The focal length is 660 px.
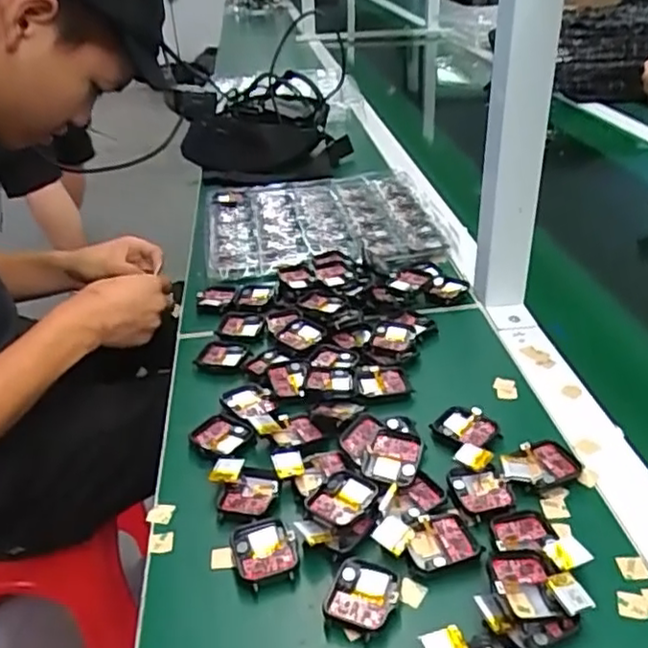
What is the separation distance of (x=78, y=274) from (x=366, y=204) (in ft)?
1.283

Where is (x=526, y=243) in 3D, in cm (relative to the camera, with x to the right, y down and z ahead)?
(19.1, -7.6, 62.6)

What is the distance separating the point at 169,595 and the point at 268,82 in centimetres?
99.6

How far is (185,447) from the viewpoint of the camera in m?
0.499

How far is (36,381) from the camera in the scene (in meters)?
0.667

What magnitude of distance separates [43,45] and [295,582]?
537mm

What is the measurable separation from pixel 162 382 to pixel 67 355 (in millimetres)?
193

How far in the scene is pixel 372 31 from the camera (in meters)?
2.094

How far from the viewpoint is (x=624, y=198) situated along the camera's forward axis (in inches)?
61.50

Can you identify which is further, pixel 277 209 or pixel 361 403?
pixel 277 209

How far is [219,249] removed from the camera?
78.2 cm

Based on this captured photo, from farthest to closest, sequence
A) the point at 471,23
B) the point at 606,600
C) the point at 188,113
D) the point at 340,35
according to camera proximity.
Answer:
the point at 340,35 > the point at 471,23 > the point at 188,113 > the point at 606,600

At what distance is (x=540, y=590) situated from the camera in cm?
36.7

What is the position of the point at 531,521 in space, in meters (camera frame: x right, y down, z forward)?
(0.130, 0.124, 0.417)

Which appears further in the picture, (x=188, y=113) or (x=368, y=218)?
(x=368, y=218)

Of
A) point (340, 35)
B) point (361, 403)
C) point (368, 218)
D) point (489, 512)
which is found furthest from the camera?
point (340, 35)

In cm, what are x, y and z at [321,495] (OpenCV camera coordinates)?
(-0.2, 11.1, 43.1)

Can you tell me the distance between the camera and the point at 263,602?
391 millimetres

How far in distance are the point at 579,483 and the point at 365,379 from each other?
0.183 meters

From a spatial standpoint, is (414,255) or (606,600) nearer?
(606,600)

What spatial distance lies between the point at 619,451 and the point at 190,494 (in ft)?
1.006

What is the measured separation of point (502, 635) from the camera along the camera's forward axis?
1.140 feet

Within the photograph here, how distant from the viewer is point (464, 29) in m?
1.716
